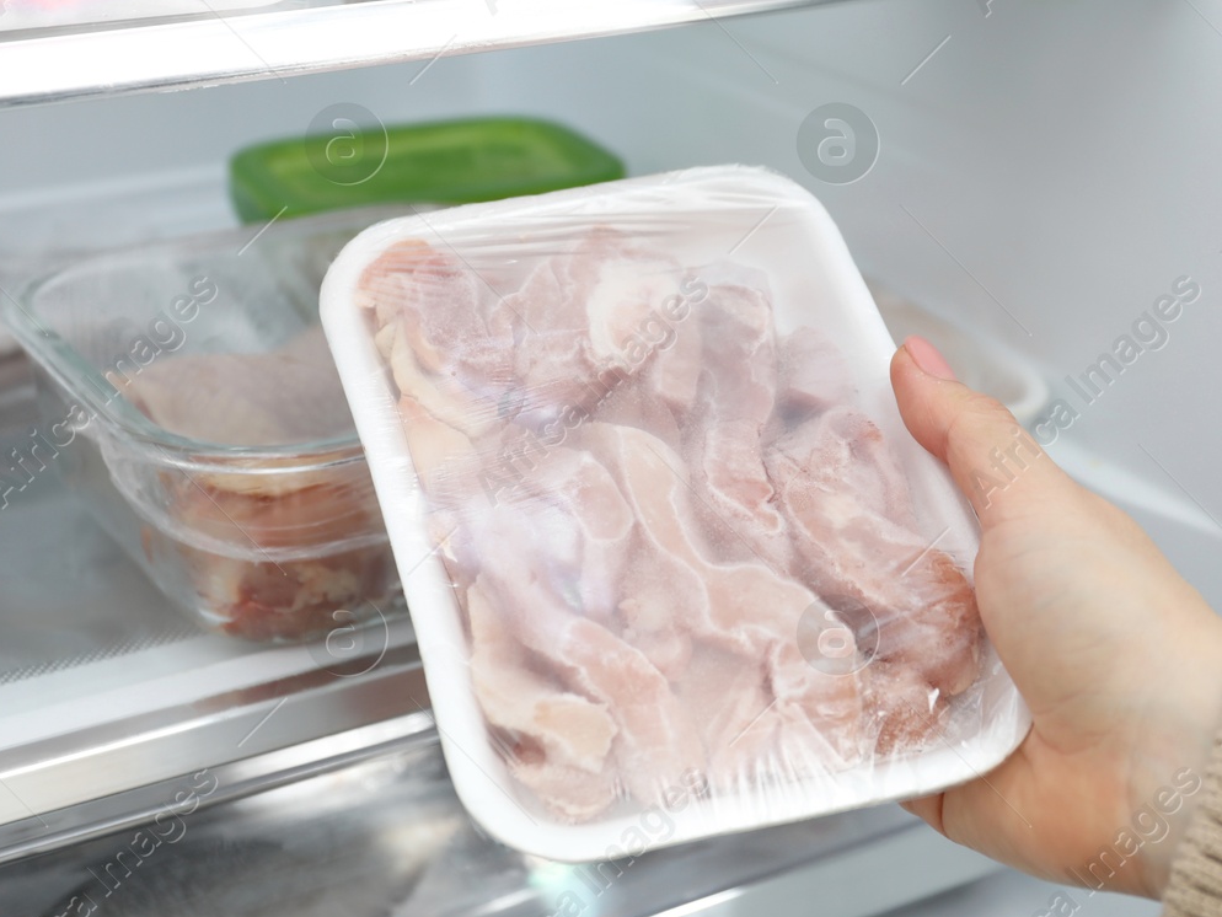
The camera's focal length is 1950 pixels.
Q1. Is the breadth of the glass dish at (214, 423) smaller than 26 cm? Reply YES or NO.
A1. YES.

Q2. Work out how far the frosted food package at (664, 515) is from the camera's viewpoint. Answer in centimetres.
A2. 51.4 cm.

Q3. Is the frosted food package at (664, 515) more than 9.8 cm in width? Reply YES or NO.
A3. YES.

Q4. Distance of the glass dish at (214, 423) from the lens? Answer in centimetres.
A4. 57.9 cm.

